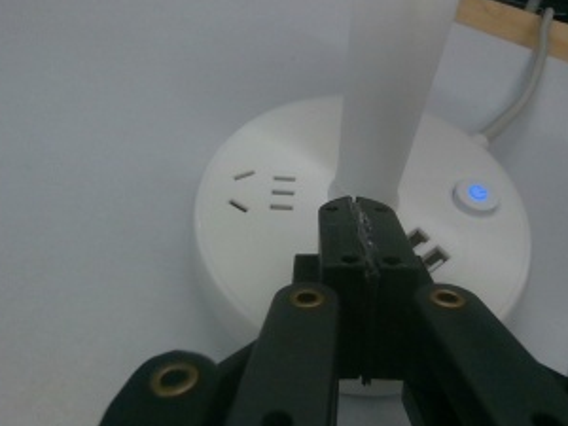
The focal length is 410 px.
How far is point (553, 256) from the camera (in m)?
0.169
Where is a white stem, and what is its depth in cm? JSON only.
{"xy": [402, 14], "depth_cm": 8.3}
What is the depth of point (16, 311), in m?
0.143
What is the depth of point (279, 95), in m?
0.221
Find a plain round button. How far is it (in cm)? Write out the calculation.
Location: (476, 197)
Edge pixels: (453, 197), (497, 197)
Apparent span = 497 - 453 = 44 px
Real span ≈ 1.5 cm
Distance = focal length * real span / apparent span = 410 * 1.5 / 44 = 14.0 cm
